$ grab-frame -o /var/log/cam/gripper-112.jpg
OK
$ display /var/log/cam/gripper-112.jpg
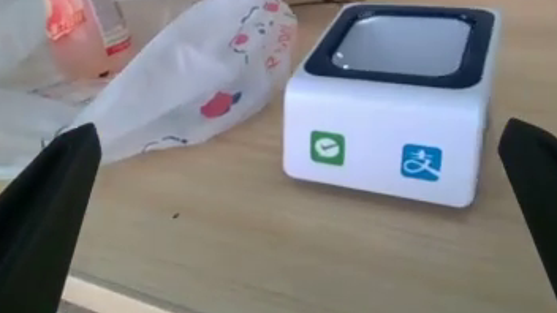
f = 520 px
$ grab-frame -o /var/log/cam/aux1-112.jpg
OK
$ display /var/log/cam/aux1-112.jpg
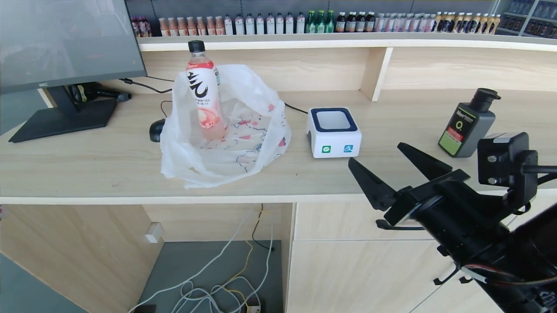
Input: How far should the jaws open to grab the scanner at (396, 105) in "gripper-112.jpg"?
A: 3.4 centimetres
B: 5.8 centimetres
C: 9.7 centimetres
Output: C: 9.7 centimetres
